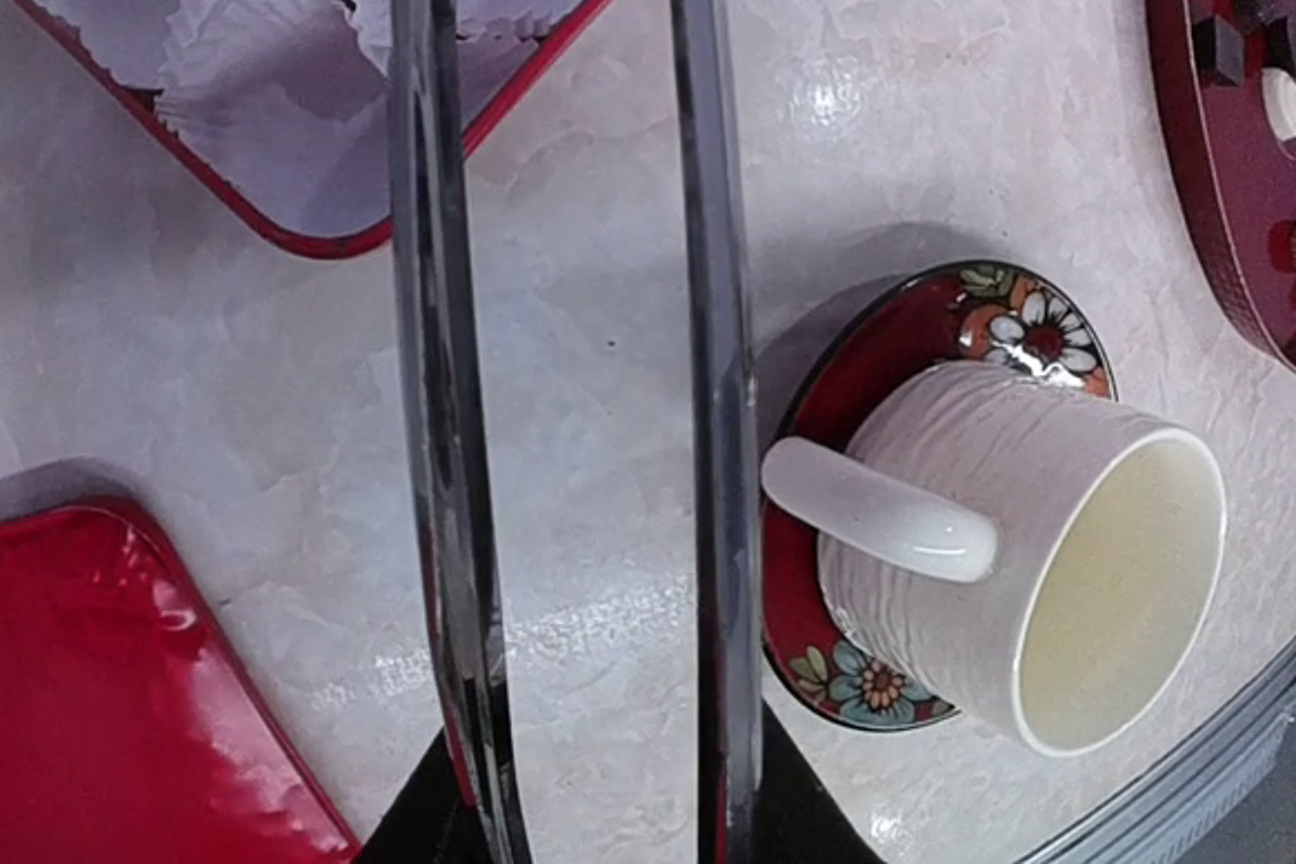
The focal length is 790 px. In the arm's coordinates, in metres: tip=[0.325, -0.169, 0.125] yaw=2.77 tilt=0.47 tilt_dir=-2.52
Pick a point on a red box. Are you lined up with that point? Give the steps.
Red box: at (258, 225)
Where the gripper would land: (490, 497)
Offset right in the picture ≈ -0.047 m
Offset up in the picture ≈ 0.069 m
Picture right, in the arm's axes = (cos(yaw), sin(yaw)) = (cos(2.77), sin(2.77)) = (-0.932, 0.363)
Picture up, in the arm's axes = (-sin(yaw), cos(yaw)) = (-0.363, -0.932)
Move = offset right * picture right + offset up * picture up = -0.047 * (-0.932, 0.363) + 0.069 * (-0.363, -0.932) = (0.019, -0.081) m
New position = tip + move = (0.325, -0.169) + (0.019, -0.081) = (0.344, -0.250) m
Length of the move = sqrt(0.019^2 + (-0.081)^2) = 0.083 m
Lined up (within 0.02 m)? 0.083 >= 0.02, so no
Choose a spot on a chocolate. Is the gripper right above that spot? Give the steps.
Chocolate: at (1217, 43)
Where the gripper would land: (490, 497)
Offset right in the picture ≈ 0.305 m
Offset up in the picture ≈ 0.157 m
Picture right, in the arm's axes = (cos(yaw), sin(yaw)) = (cos(2.77), sin(2.77)) = (-0.932, 0.363)
Picture up, in the arm's axes = (-sin(yaw), cos(yaw)) = (-0.363, -0.932)
Move = offset right * picture right + offset up * picture up = 0.305 * (-0.932, 0.363) + 0.157 * (-0.363, -0.932) = (-0.341, -0.036) m
New position = tip + move = (0.325, -0.169) + (-0.341, -0.036) = (-0.016, -0.205) m
Length of the move = sqrt((-0.341)^2 + (-0.036)^2) = 0.343 m
Lined up (within 0.02 m)? 0.343 >= 0.02, so no
